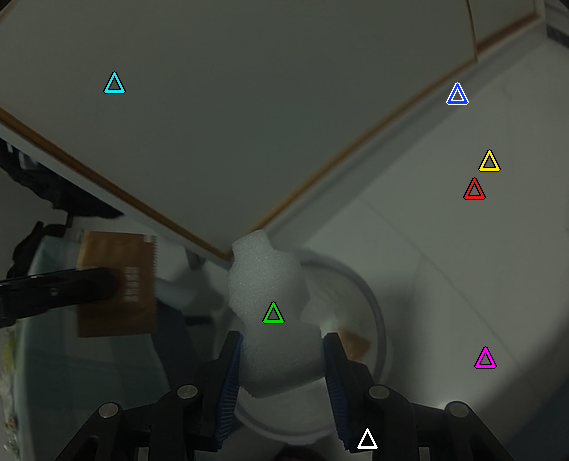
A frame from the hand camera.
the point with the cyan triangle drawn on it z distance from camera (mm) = 225
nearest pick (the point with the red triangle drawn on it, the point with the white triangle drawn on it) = point with the white triangle drawn on it
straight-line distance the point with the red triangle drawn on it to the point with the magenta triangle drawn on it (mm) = 327
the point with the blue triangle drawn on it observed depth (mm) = 488
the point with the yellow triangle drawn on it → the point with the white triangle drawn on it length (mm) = 615
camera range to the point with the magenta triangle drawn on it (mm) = 318
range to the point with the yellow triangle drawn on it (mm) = 450
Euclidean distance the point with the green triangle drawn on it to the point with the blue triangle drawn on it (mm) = 668
